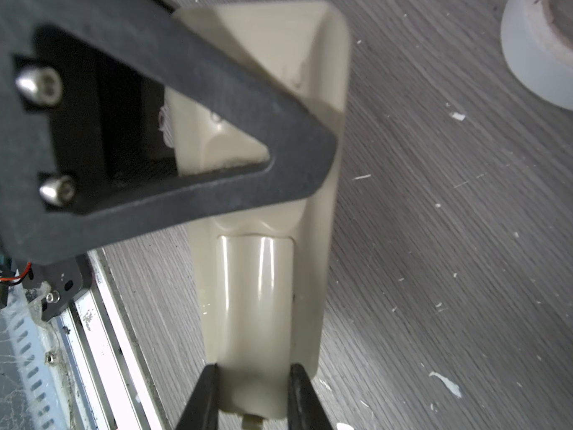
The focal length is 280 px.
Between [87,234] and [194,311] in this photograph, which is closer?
[87,234]

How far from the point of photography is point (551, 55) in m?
0.14

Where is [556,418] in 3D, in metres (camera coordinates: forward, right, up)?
(0.148, 0.125, -0.089)

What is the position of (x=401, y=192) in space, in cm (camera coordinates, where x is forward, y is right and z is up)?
(17.2, 6.5, 1.2)

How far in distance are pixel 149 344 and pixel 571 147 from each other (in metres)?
0.28

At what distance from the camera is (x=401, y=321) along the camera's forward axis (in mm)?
166

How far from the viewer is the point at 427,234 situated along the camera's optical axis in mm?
167

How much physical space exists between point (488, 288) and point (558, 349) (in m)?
0.04

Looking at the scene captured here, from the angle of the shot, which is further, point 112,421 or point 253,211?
point 112,421

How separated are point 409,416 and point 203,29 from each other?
19.3 centimetres

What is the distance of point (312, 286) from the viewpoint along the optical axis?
9.0 cm

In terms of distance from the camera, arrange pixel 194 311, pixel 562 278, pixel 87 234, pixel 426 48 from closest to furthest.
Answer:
1. pixel 87 234
2. pixel 562 278
3. pixel 426 48
4. pixel 194 311

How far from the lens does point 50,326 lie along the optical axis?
0.22 m

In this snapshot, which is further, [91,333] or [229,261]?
[91,333]

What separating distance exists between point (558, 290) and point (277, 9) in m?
0.18

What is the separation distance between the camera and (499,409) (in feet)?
0.50

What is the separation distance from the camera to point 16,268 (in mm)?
226

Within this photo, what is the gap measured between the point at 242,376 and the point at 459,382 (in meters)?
0.13

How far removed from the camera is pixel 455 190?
0.17 m

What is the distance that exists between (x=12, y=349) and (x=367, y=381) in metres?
0.31

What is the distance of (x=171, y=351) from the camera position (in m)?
0.20

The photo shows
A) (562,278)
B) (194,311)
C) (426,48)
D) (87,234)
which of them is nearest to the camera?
(87,234)

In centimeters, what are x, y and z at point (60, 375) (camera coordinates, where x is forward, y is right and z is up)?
(21.7, -19.4, -12.9)
